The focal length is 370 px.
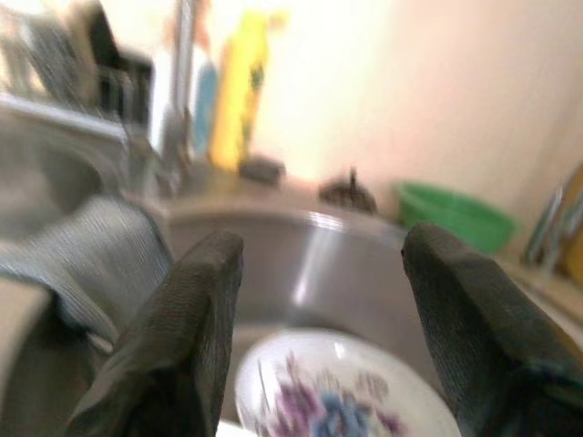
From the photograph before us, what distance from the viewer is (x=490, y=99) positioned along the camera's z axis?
44.9cm

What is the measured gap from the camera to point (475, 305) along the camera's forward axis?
0.063m

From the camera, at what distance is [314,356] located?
39.6 cm

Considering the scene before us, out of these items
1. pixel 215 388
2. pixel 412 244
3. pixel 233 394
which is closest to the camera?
pixel 215 388

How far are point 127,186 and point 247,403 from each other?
0.237 meters

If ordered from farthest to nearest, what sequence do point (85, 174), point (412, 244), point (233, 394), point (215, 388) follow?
1. point (85, 174)
2. point (233, 394)
3. point (412, 244)
4. point (215, 388)

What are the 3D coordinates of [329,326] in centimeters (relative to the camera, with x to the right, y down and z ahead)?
(4.2, 12.9, 42.0)

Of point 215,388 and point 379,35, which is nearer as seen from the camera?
point 215,388

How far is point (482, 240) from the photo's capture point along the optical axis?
15.37 inches

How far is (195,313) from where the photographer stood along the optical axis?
0.061 meters

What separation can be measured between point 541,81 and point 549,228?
0.578 ft

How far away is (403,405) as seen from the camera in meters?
0.362

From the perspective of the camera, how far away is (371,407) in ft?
1.165

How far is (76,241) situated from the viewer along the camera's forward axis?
0.835 feet

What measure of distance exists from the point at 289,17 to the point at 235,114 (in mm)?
131

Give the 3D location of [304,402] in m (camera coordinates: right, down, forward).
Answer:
(0.012, 0.178, 0.344)

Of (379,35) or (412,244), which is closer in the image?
(412,244)

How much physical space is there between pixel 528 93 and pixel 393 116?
0.527 ft

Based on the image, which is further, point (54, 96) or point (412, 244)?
point (54, 96)

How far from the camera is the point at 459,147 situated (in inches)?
18.46

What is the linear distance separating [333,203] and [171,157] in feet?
0.634

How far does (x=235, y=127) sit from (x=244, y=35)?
0.105 meters

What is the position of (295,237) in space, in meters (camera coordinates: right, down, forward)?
(0.004, 0.027, 0.411)
